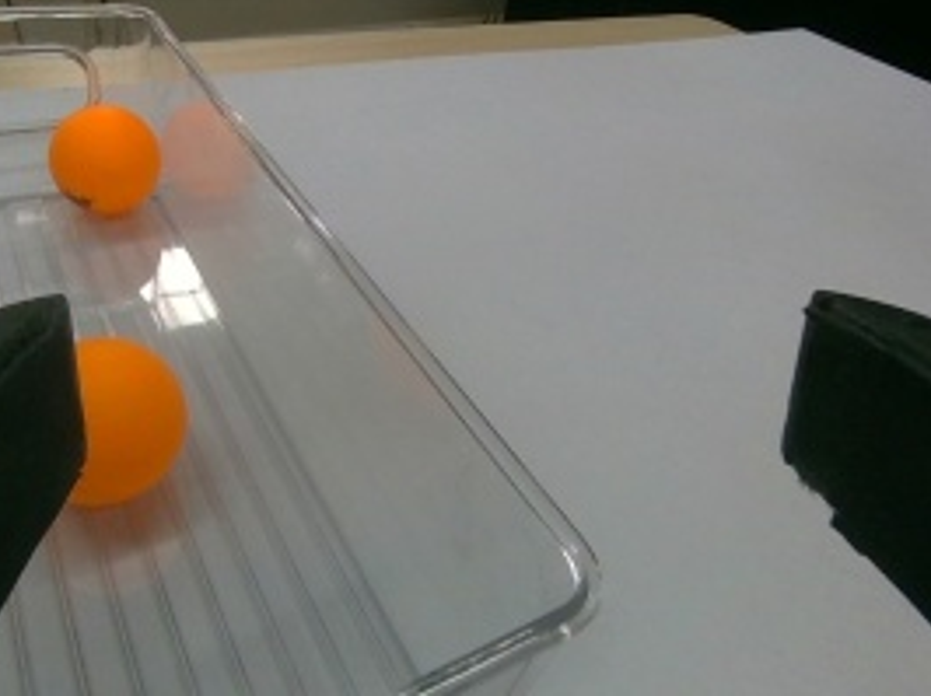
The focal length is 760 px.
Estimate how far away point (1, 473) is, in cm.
7.0
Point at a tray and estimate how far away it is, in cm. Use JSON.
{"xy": [348, 557], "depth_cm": 19.1}
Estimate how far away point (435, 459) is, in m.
0.145
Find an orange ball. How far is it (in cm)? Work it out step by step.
Location: (103, 148)
Opposite edges: (50, 160), (159, 160)
Apparent size = 159 - 50 = 109 px
Real size ≈ 3.8 cm
Distance = focal length × real size / apparent size = 760 × 3.8 / 109 = 26.5 cm
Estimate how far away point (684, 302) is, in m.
0.300
